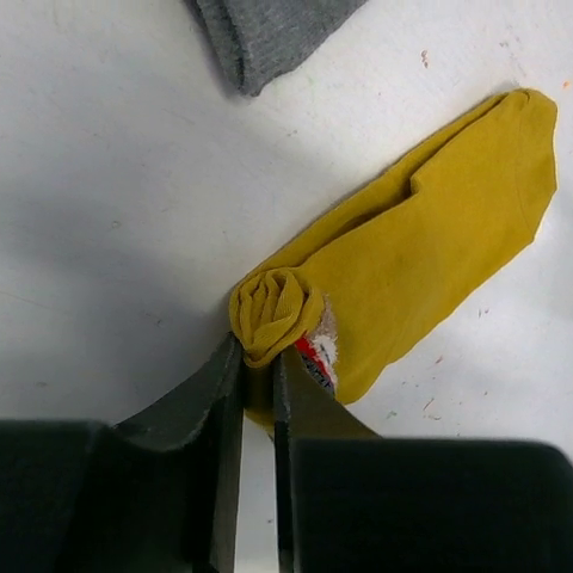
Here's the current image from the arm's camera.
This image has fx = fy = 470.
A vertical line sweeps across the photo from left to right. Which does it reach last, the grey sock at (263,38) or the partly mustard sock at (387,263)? the partly mustard sock
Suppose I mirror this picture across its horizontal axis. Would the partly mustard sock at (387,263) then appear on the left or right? right
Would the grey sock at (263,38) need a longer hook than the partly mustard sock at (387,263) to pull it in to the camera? no
